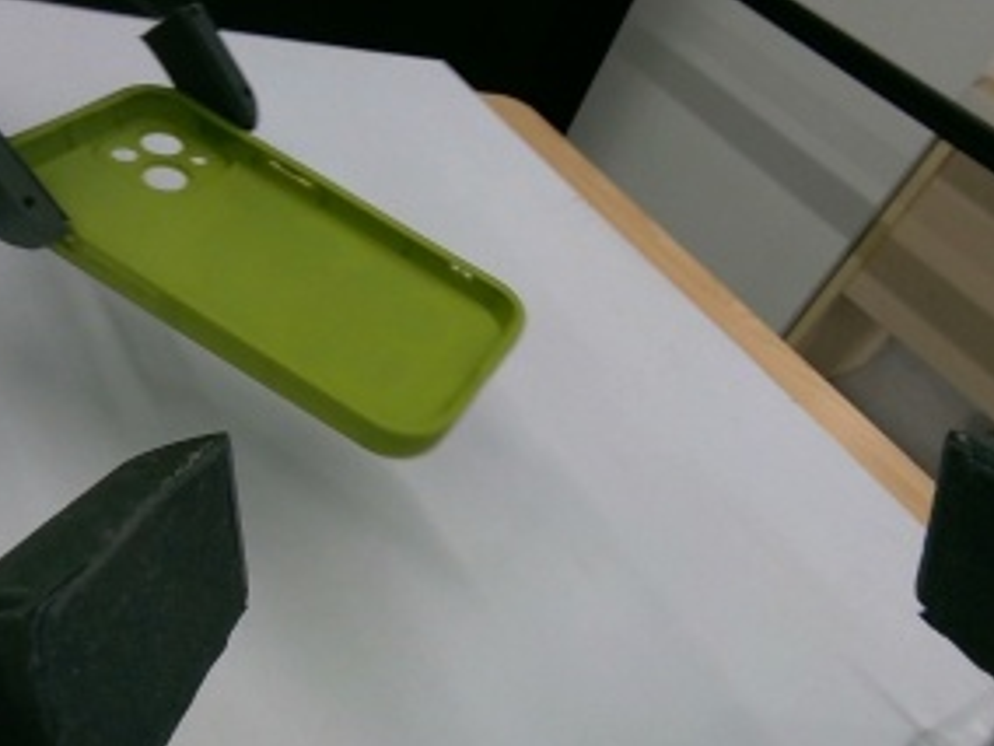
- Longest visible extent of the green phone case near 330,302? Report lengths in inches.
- 6.0 in
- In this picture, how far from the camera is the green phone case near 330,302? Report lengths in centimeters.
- 22.8 cm
